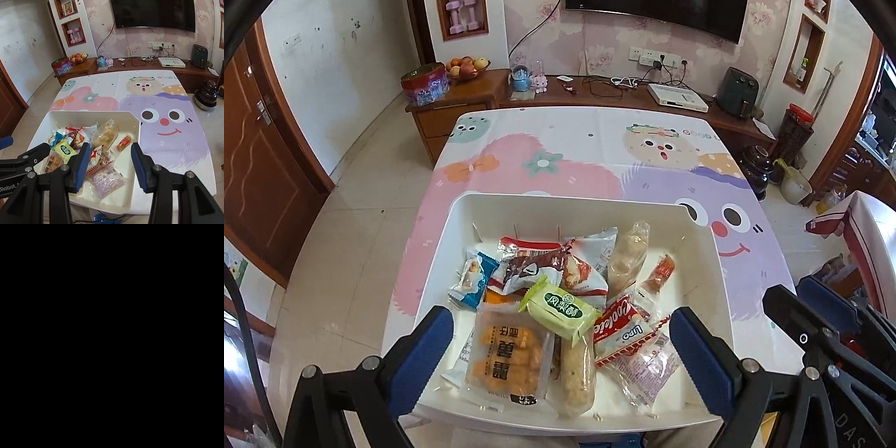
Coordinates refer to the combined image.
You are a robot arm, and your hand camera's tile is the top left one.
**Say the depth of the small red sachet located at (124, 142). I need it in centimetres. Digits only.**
32.3

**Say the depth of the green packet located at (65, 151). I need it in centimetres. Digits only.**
26.0

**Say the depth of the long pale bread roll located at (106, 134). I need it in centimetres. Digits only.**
31.3

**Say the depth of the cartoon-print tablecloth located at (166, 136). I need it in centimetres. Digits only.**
32.6

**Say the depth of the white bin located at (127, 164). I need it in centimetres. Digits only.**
29.3

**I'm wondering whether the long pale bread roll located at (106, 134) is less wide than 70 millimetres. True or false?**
true

